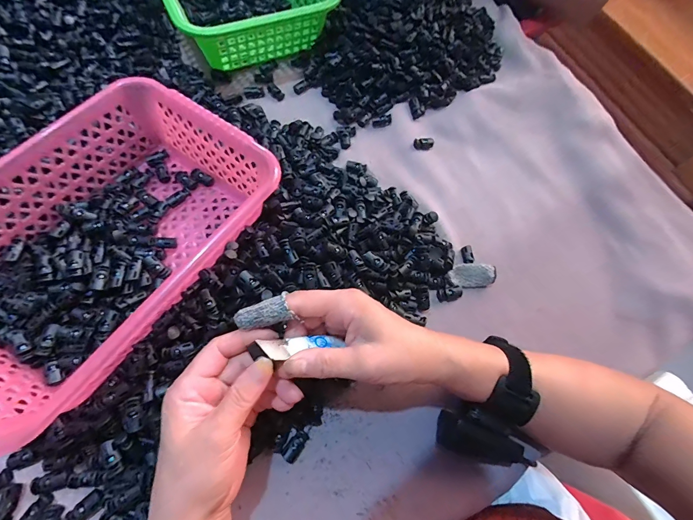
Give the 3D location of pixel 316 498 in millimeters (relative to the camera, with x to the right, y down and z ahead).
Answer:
(-27, 212, 294)

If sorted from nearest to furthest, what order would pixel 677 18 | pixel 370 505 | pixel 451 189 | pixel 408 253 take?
pixel 370 505 → pixel 408 253 → pixel 451 189 → pixel 677 18

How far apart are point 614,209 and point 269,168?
443 mm

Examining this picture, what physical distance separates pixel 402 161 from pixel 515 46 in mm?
326

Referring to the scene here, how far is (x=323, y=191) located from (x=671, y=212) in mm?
465

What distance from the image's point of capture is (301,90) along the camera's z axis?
478 millimetres

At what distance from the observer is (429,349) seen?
259 mm

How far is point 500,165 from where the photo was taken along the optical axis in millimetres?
446

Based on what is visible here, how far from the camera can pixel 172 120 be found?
36.4 cm

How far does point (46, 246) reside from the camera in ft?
1.104

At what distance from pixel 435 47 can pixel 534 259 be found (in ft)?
1.099

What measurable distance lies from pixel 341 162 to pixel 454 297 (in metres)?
0.225

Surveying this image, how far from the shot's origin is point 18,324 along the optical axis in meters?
0.302

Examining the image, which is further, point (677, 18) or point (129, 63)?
point (677, 18)

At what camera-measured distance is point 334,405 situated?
0.323 metres

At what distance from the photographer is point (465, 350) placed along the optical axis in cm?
27.5

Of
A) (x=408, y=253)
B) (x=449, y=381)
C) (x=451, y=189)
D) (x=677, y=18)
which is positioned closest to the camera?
(x=449, y=381)

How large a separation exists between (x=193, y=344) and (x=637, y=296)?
1.583 ft

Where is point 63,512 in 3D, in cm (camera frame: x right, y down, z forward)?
(-23.4, 20.9, 27.4)

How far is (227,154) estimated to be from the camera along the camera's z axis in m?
0.348

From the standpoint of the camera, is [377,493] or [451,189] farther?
[451,189]

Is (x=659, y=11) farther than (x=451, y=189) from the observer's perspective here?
Yes

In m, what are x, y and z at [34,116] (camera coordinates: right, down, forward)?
(-0.348, -0.160, 0.369)
